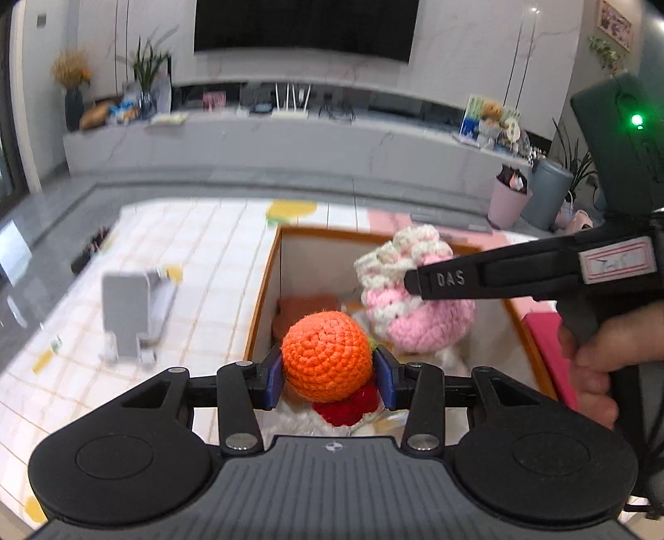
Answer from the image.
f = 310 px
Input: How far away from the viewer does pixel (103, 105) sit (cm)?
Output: 133.4 cm
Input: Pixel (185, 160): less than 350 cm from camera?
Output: Yes
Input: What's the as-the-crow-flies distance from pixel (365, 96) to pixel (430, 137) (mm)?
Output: 451 mm
